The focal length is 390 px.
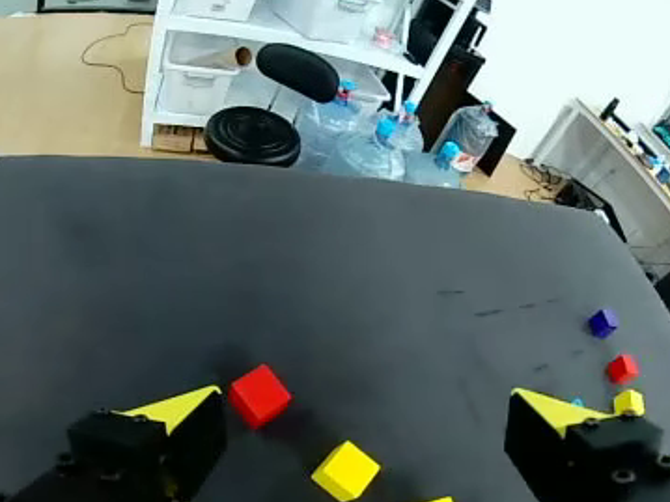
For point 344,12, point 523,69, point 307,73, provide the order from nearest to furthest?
point 307,73, point 344,12, point 523,69

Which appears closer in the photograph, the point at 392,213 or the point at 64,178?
the point at 64,178

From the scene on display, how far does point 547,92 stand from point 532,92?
0.128 m

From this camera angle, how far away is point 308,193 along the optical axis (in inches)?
17.61

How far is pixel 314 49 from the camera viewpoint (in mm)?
1361

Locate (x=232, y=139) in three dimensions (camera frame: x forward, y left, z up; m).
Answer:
(1.133, 0.315, 0.338)

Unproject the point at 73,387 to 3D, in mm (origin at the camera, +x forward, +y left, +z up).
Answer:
(222, 188, -96)

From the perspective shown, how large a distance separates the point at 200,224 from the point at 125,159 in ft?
0.413

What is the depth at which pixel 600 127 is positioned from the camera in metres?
2.164

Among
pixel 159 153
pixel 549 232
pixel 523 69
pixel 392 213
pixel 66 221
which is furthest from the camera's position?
pixel 523 69

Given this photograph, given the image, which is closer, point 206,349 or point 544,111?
point 206,349

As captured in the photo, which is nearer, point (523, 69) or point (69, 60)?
point (69, 60)

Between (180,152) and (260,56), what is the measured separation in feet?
1.959

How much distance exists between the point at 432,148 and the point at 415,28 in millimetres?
703

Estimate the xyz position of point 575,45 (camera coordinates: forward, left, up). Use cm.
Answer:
(197.8, -156.4, 137.3)

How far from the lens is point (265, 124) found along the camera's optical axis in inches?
48.55

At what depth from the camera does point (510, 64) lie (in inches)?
82.57

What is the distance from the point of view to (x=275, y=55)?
1166 millimetres

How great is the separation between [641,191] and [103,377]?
3.497 metres

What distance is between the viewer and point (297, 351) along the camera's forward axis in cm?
31.2

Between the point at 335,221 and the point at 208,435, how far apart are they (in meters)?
0.352

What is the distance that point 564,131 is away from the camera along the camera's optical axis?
257.2 cm

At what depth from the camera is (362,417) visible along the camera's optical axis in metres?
0.291
